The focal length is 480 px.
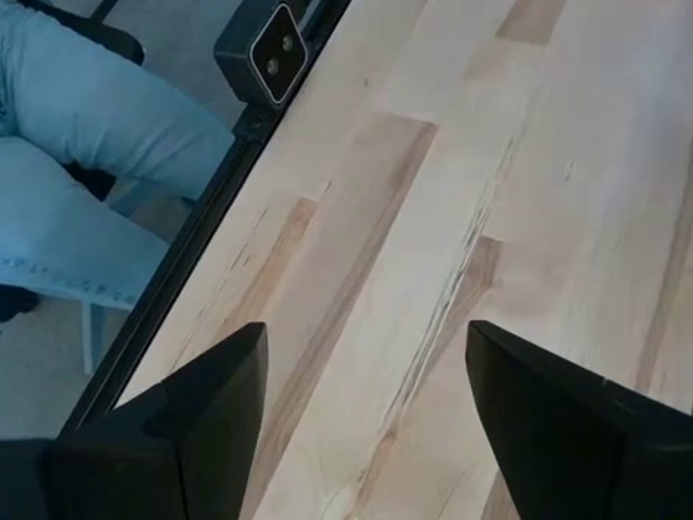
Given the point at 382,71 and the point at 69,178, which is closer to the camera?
the point at 382,71

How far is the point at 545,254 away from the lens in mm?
227

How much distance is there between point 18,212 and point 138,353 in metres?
0.34

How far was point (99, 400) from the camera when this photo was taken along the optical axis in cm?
24.5

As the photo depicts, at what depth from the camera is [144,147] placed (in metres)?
0.57

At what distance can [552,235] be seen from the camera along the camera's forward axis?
0.754 feet

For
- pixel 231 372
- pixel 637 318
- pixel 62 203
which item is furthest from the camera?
pixel 62 203

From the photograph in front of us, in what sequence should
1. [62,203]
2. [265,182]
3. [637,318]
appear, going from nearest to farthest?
1. [637,318]
2. [265,182]
3. [62,203]

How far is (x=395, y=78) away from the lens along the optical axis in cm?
28.2

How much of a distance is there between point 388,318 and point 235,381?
6.21 inches

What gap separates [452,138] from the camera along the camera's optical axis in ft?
0.85

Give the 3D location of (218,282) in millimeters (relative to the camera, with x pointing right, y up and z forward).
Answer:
(-69, -12, 255)

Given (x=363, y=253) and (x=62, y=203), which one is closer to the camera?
(x=363, y=253)

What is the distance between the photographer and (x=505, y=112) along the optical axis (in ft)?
0.85

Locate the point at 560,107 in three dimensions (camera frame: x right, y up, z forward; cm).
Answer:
(11.2, 8.0, 25.3)

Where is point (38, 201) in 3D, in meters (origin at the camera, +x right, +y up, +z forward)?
(-0.327, 0.062, 0.492)

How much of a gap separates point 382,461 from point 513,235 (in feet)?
0.40

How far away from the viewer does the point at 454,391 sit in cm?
21.4

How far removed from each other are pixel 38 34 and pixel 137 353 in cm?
49.0

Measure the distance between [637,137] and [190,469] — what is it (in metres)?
0.26

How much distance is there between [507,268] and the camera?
229 mm

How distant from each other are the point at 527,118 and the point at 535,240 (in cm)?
7.0

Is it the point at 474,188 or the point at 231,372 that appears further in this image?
the point at 474,188
